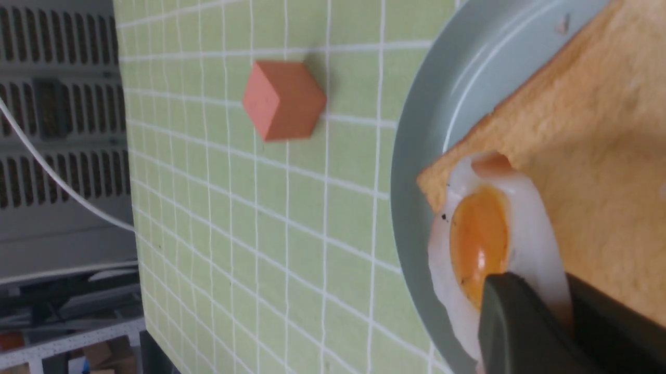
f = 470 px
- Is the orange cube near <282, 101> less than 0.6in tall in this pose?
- no
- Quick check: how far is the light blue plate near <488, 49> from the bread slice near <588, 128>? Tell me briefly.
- Close to 2.5in.
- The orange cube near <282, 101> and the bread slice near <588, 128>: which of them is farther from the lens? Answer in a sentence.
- The orange cube is the farther one.
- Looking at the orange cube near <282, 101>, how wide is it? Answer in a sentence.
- It measures about 2.2in.
